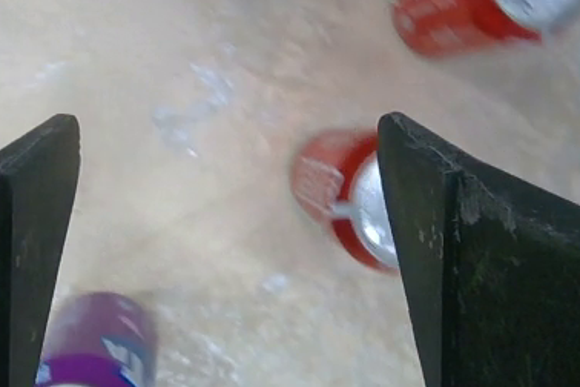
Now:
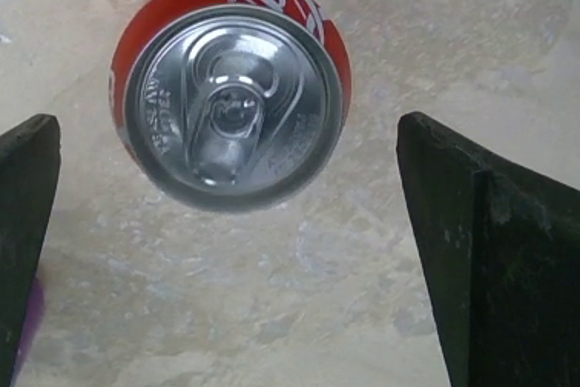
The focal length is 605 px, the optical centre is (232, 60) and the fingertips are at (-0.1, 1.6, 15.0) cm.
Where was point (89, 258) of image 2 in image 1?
[196, 338]
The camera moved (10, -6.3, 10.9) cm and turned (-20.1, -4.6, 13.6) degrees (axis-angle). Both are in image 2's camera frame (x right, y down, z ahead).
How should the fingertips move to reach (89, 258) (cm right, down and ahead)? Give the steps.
Same point in image 1: (196, 338)
Lens distortion: small
Corrected for the turn = (196, 338) rotated by (20.1, 4.6, -13.6) degrees = (282, 105)
Shift in x = 282 - 89 = 193 px
Pixels from centre = 282 - 232 = 50 px
Depth = (focal length · move right - pixels from centre · move ahead) / shift = (605 · 10 - 50 · 10.9) / 193 = (6050 - 545) / 193 = 5505 / 193 = 28.5 cm
Right of the camera = (x - centre x) · depth / focal length = (89 - 232) · 28.5 / 605 = -6.7 cm
Down from the camera = (y - centre y) · depth / focal length = (258 - 60) · 28.5 / 605 = 9.3 cm
From the fingertips = (right, down, depth) - fingertips = (-6.7, 9.3, 28.5) - (-0.1, 1.6, 15.0) = (-6.6, 7.7, 13.5) cm
Between the fingers? no
